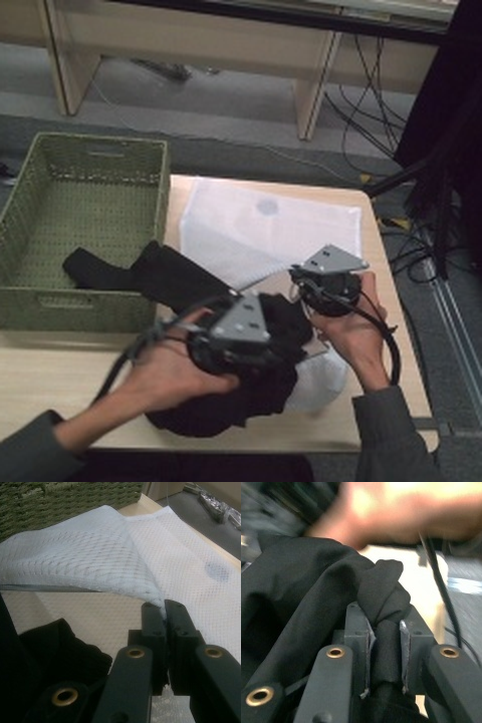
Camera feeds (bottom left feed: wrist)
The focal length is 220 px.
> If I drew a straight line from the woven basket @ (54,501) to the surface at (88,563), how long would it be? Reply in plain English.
The segment joining the woven basket @ (54,501) and the surface at (88,563) has a length of 0.215 meters.
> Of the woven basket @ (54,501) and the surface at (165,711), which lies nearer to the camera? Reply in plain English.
When the woven basket @ (54,501) and the surface at (165,711) are compared by distance to the camera, the closer is the surface at (165,711).
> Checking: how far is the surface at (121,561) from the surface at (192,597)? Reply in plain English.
The straight-line distance between the surface at (121,561) and the surface at (192,597) is 0.217 meters.
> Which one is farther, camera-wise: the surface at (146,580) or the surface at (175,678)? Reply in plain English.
Measured from the camera, the farther of the surface at (146,580) and the surface at (175,678) is the surface at (146,580).
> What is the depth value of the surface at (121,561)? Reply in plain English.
The distance between the lens and the surface at (121,561) is 0.143 meters.
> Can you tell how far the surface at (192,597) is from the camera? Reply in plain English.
The surface at (192,597) is at a depth of 0.329 meters.
